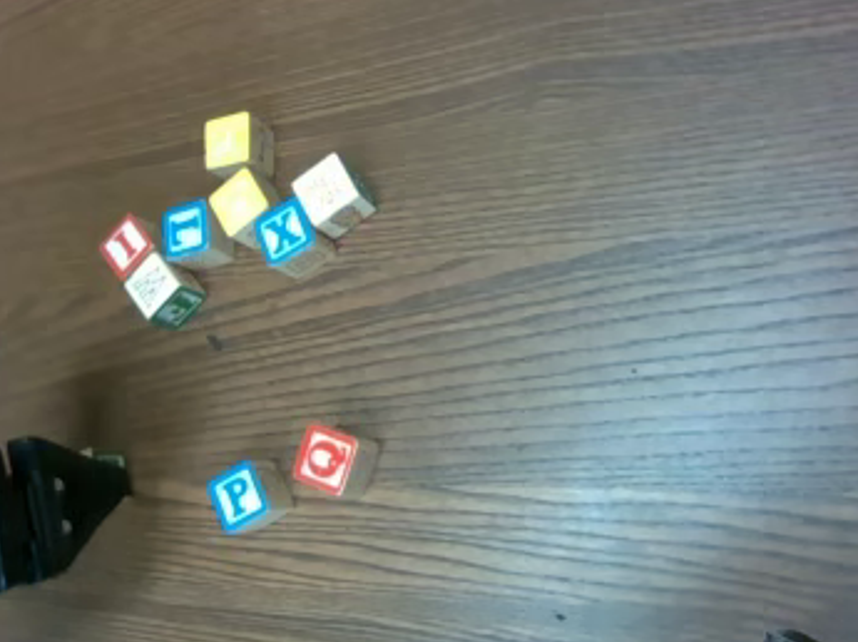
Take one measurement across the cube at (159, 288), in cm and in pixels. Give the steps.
Real size ≈ 4.2 cm
Edges: (135, 269), (191, 315)
Apparent size = √((191 - 135)² + (315 - 269)²) = 72 px
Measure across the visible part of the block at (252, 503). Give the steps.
Real size ≈ 3.5 cm
Edges: (237, 463), (262, 526)
Apparent size = √((262 - 237)² + (526 - 463)²) = 68 px
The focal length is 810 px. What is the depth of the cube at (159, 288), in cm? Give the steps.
Distance = focal length · real size / apparent size = 810 · 4.2 / 72 = 47.2 cm
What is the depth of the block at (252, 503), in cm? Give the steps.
Distance = focal length · real size / apparent size = 810 · 3.5 / 68 = 41.7 cm
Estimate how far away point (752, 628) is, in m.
0.349
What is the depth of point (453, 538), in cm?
40.9
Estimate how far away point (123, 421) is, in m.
0.504
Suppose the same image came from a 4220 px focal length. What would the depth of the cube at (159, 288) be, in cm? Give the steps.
Distance = focal length · real size / apparent size = 4220 · 4.2 / 72 = 246.2 cm
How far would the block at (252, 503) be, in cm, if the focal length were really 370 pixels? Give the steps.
Distance = focal length · real size / apparent size = 370 · 3.5 / 68 = 19.0 cm
